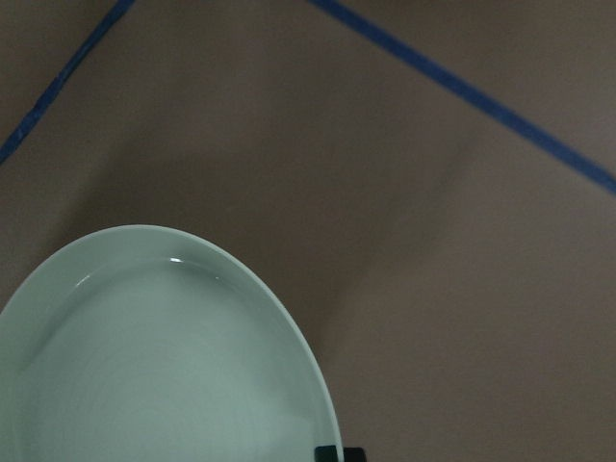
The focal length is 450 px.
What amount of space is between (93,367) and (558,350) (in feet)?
0.785

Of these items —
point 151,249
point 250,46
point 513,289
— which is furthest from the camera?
point 250,46

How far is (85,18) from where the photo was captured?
0.289m

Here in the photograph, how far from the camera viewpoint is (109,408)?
8.21 inches

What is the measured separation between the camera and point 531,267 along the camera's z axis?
0.815 ft

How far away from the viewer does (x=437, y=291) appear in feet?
0.827

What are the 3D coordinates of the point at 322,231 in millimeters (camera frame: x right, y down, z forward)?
(8, -1, 262)

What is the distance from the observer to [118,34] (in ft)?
0.960

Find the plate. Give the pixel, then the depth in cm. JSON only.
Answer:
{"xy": [164, 366], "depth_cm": 20.4}

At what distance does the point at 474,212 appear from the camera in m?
0.254

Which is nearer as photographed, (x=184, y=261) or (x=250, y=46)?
(x=184, y=261)

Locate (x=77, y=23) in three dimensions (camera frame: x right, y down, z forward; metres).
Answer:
(-0.150, -0.137, 0.289)

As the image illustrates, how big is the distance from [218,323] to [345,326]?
0.077 metres

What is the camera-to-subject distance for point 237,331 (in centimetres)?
20.9

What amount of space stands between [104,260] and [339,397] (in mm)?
143

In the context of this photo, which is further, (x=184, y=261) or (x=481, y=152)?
(x=481, y=152)

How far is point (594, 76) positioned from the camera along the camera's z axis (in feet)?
0.829

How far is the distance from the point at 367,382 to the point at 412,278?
63mm
